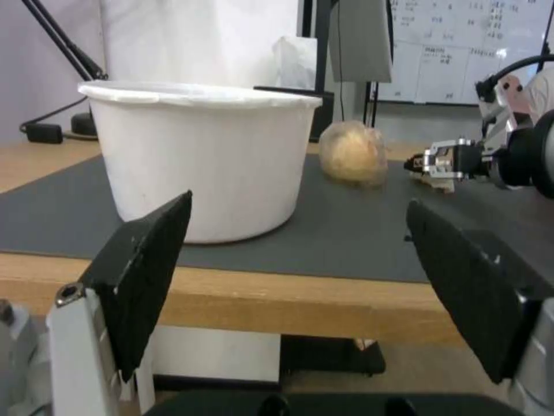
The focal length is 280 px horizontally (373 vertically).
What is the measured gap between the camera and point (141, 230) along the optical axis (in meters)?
0.095

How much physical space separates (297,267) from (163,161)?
0.116 metres

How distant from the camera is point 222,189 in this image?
21.4 cm

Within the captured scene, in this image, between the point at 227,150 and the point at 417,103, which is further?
the point at 417,103

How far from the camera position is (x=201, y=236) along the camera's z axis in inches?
8.93

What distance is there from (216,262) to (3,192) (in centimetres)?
27.5

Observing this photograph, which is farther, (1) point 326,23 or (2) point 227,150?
(1) point 326,23

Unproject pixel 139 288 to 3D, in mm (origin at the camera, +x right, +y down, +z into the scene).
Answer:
(-43, 19, 87)

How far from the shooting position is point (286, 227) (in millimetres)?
277

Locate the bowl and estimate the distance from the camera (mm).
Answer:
[202, 156], 203 mm

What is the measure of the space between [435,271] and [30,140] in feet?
2.280

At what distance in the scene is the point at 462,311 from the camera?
3.75 inches

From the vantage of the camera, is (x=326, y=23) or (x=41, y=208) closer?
(x=41, y=208)

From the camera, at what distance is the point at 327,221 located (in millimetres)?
296

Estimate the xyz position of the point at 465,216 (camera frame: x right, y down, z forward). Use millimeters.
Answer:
(233, 7, 341)

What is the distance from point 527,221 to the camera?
347mm

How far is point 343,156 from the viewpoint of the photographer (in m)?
0.402

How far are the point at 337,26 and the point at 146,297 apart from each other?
77.48 inches
